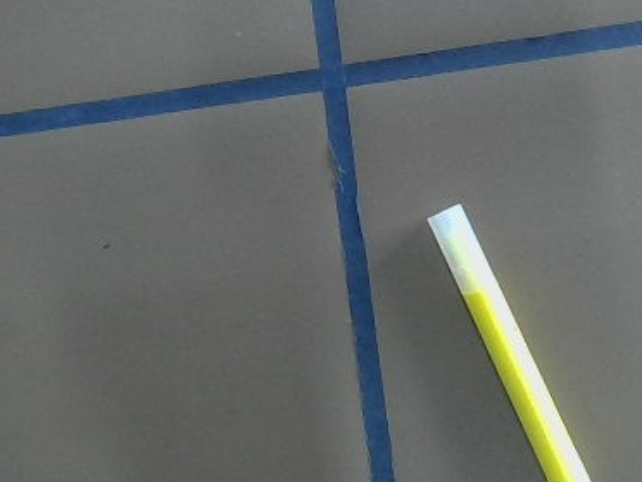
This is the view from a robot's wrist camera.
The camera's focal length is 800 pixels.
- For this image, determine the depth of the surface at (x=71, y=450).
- Approximately 364mm.
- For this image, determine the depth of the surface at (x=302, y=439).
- Approximately 352mm.
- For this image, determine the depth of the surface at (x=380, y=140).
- Approximately 345mm.
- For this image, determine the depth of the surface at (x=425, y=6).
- Approximately 341mm.
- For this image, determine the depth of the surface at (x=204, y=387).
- Approximately 356mm.
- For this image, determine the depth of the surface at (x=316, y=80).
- Approximately 347mm.
